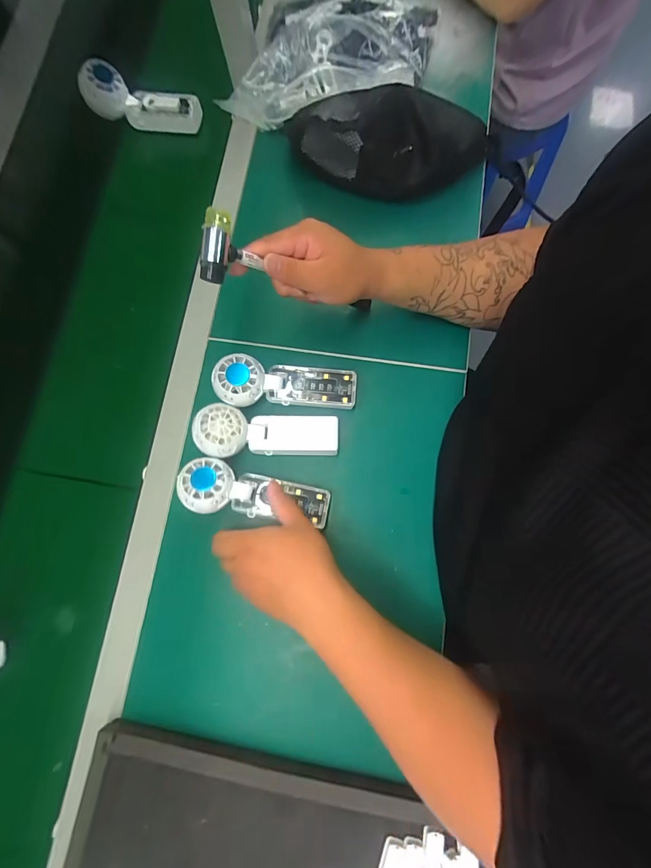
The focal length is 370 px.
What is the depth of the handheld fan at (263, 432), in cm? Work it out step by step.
Edge pixels: (191, 430), (338, 430)
Real size ~ 17.6 cm
Size in pixels = 338 - 191 = 147 px
Depth = focal length * real size / size in pixels = 370 * 17.6 / 147 = 44.3 cm
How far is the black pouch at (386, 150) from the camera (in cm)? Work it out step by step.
Edge pixels: (299, 162), (485, 125)
Real size ~ 25.1 cm
Size in pixels = sqrt((485 - 299)**2 + (162 - 125)**2) = 190 px
Depth = focal length * real size / size in pixels = 370 * 25.1 / 190 = 48.9 cm
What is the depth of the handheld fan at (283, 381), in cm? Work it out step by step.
Edge pixels: (211, 380), (356, 382)
Real size ~ 18.1 cm
Size in pixels = sqrt((356 - 211)**2 + (382 - 380)**2) = 145 px
Depth = focal length * real size / size in pixels = 370 * 18.1 / 145 = 46.2 cm
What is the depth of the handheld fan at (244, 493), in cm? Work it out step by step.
Edge pixels: (175, 483), (330, 503)
Real size ~ 18.0 cm
Size in pixels = sqrt((330 - 175)**2 + (503 - 483)**2) = 156 px
Depth = focal length * real size / size in pixels = 370 * 18.0 / 156 = 42.7 cm
